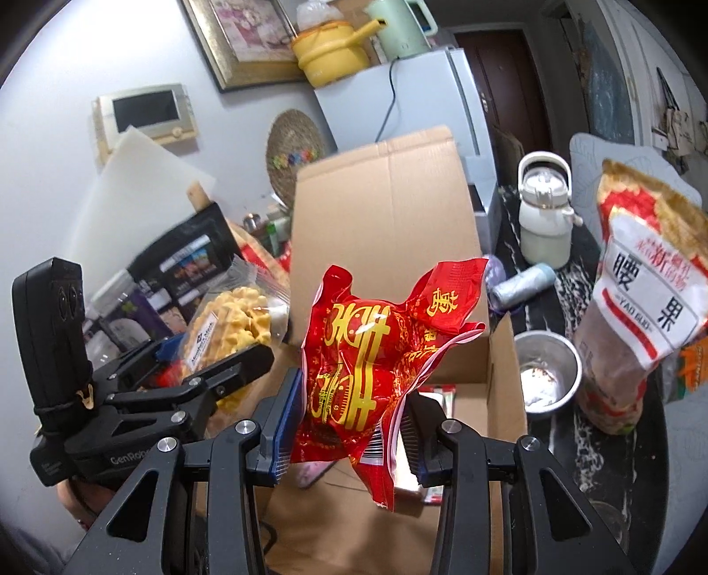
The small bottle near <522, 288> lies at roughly 34.1 cm from the camera.
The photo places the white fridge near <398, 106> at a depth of 67.3 cm.
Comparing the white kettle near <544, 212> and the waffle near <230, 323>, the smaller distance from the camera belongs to the waffle.
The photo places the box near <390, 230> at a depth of 29.2 cm.
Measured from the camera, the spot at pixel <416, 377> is 8.8 cm away.
